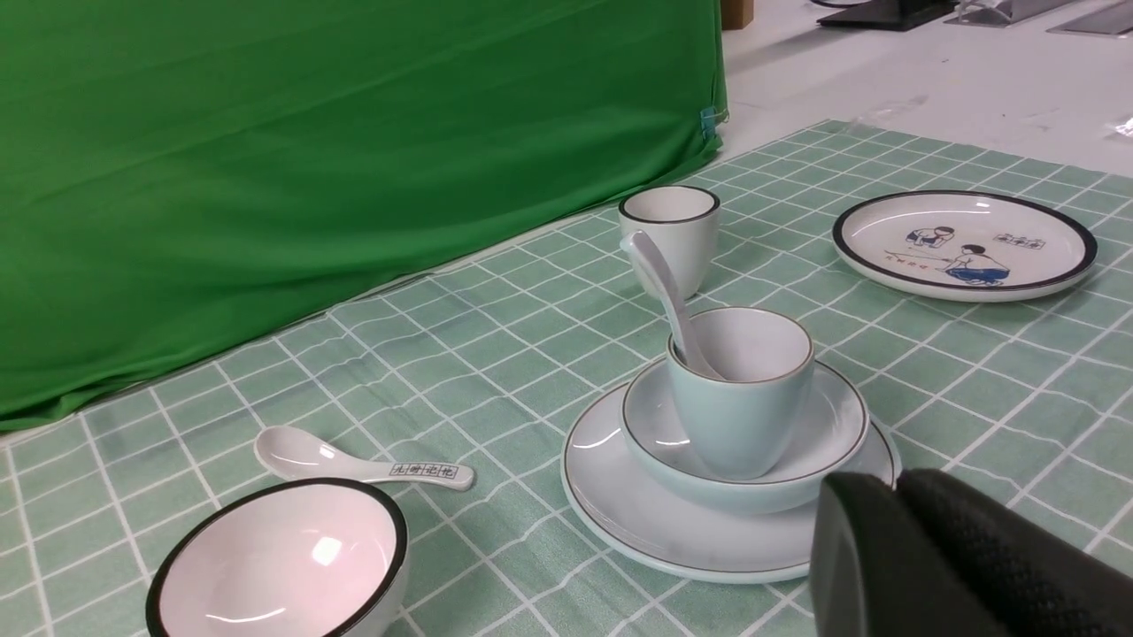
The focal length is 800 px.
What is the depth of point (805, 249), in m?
0.69
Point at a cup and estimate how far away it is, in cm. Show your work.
Position in the image: (737, 412)
Edges: (673, 393), (809, 393)
Span in the image = 809 - 673 = 136 px
Real span ≈ 6.8 cm
Distance = focal length * real span / span in the image = 800 * 6.8 / 136 = 40.0 cm
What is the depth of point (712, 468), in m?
0.44
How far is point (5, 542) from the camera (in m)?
0.47
